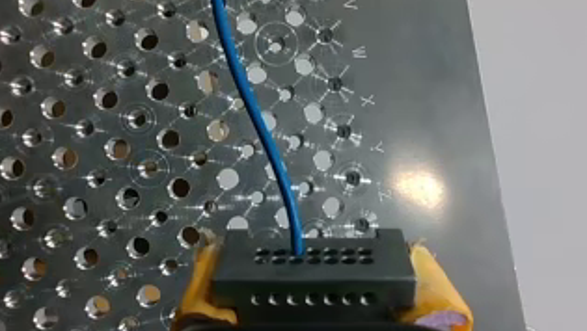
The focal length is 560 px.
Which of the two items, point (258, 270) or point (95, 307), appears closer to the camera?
point (258, 270)

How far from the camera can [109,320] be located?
0.222 meters

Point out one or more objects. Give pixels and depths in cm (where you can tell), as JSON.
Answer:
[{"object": "black connector", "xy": [317, 272], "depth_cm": 11.2}, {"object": "blue cable", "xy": [258, 125]}, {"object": "table", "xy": [47, 136], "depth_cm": 22.1}]

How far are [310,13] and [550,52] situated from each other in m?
0.108

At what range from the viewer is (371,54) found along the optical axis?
0.234 metres

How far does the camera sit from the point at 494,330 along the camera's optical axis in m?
0.237

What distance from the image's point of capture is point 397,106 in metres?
0.235

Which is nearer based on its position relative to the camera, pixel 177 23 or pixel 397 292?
pixel 397 292

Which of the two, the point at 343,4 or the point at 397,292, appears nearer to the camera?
the point at 397,292

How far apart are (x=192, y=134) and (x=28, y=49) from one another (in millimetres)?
70

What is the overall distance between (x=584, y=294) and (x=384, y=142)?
12.0 cm

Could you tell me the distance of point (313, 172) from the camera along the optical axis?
0.757 ft

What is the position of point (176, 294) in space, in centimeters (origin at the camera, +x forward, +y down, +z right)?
(22.5, 5.2, -4.7)

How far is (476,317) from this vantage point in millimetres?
236

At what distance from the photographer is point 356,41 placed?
23.3 centimetres

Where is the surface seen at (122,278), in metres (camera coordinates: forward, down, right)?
(0.223, 0.045, -0.068)

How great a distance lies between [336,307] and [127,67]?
0.152 metres

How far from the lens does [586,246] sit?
25.3cm
